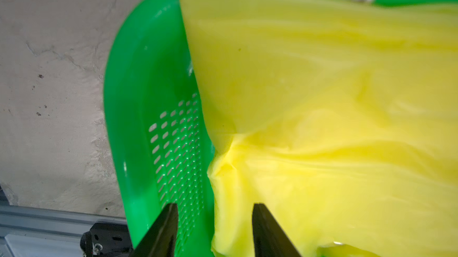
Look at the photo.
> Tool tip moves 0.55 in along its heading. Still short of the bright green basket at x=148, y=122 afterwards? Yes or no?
yes
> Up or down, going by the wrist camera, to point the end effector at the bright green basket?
That's a move up.
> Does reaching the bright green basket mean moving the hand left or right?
My answer: left.
